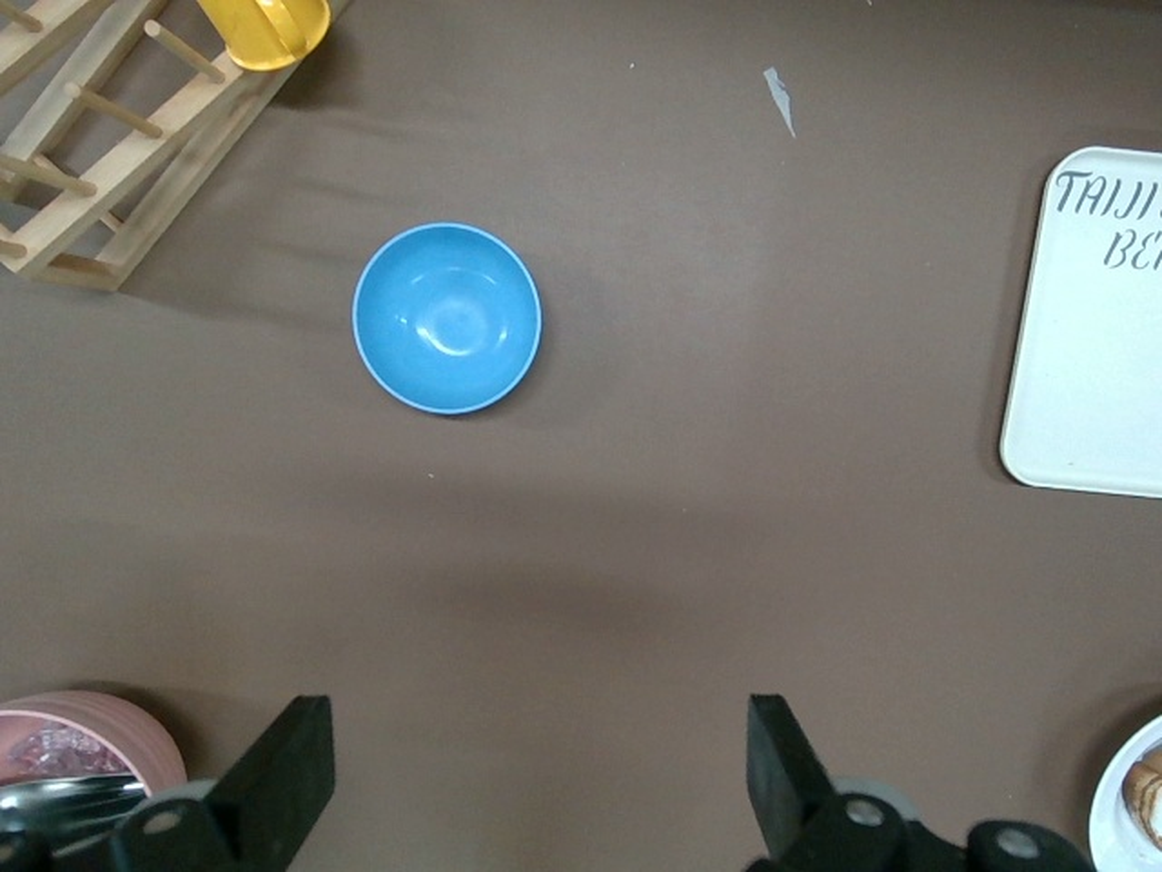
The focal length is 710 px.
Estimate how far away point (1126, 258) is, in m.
0.551
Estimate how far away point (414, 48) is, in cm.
52.7
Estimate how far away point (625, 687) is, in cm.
59.4
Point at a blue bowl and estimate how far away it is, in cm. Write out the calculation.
Location: (445, 313)
Edge pixels: (446, 224), (446, 413)
Span in the image = 413 − 224 = 189 px
Physical span ≈ 13.7 cm
Distance from the camera = focal length × physical span ÷ span in the image = 710 × 13.7 ÷ 189 = 51.5 cm
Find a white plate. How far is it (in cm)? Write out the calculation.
Location: (1083, 418)
Edge pixels: (1081, 151), (1081, 489)
Span in the image = 489 − 151 = 338 px
Physical span ≈ 26.7 cm
Distance from the camera = focal length × physical span ÷ span in the image = 710 × 26.7 ÷ 338 = 56.1 cm
